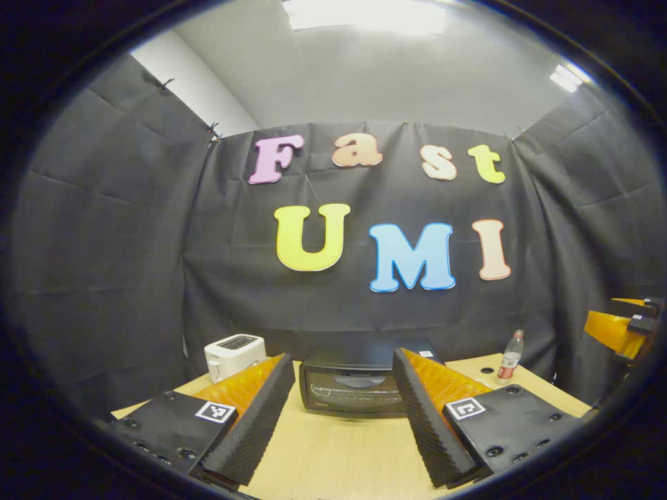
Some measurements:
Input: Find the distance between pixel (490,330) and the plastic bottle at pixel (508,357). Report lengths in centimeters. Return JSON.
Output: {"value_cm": 35}
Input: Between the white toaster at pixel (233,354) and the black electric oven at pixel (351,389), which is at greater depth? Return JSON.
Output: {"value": "white toaster"}
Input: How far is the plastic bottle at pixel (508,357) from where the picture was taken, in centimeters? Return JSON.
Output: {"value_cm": 44}
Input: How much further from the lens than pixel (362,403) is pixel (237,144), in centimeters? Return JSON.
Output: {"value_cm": 67}
